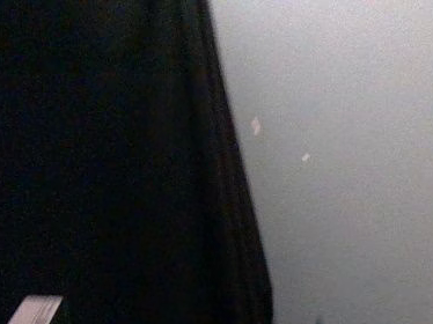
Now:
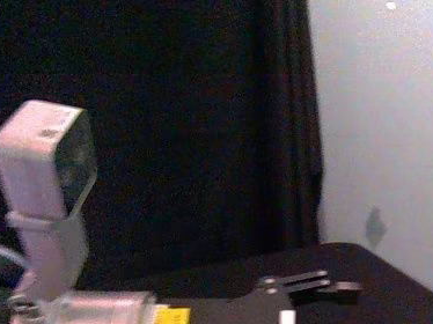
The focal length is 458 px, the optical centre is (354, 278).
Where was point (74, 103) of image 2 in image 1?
[41, 261]
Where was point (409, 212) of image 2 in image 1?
[345, 318]
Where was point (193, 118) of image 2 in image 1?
[150, 259]
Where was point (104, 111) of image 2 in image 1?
[68, 264]
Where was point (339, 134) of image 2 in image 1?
[280, 257]
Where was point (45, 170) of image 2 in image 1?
out of view
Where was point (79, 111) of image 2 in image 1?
[60, 300]
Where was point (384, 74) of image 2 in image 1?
[309, 208]
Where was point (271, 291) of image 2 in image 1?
out of view
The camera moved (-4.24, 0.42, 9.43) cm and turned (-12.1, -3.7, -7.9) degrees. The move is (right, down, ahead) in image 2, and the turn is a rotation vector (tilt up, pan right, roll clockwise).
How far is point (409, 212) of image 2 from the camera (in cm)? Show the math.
In image 1: (345, 318)
Lens distortion: small
Without the rotation = (345, 318) rotated by (12.1, 3.7, 7.9) degrees = (376, 222)
Disparity in x = 376 − 409 = -33 px
Pixels from centre = 376 − 354 = 22 px
Depth = (focal length × move right − pixels from centre × move ahead) ÷ disparity = (458 × (-4.24) − 22 × 9.43) ÷ (-33) = (-1941.92 − 207.46) ÷ (-33) = -2149.38 ÷ (-33) = 65.1 cm
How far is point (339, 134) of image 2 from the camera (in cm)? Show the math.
In image 1: (280, 257)
Lens distortion: small
Without the rotation = (280, 257) rotated by (12.1, 3.7, 7.9) degrees = (319, 150)
Disparity in x = 319 − 339 = -20 px
Pixels from centre = 319 − 354 = -35 px
Depth = (focal length × move right − pixels from centre × move ahead) ÷ disparity = (458 × (-4.24) − (-35) × 9.43) ÷ (-20) = (-1941.92 − (-330.05)) ÷ (-20) = -1611.87 ÷ (-20) = 80.6 cm
